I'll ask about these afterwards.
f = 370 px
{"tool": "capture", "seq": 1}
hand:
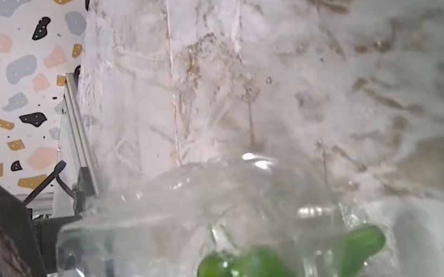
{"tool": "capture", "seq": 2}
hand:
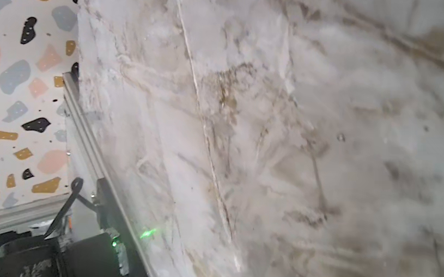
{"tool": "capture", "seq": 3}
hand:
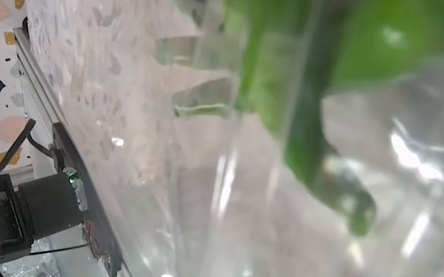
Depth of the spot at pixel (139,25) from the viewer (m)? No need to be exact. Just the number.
0.24
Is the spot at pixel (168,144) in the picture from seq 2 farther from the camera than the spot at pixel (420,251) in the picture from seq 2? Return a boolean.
True
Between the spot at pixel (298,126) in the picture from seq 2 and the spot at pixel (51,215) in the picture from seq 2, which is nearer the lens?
spot at pixel (298,126) in the picture from seq 2
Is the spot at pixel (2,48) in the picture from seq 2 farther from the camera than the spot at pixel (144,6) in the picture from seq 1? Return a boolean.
True
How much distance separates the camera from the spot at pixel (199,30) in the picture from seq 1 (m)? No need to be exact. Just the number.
0.25
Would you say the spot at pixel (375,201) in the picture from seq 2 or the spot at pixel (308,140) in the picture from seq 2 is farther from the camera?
spot at pixel (308,140) in the picture from seq 2
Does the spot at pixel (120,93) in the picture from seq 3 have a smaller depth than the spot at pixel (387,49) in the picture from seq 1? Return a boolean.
False
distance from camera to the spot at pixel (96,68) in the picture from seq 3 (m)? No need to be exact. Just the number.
0.33
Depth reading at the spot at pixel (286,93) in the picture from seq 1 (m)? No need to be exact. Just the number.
0.18
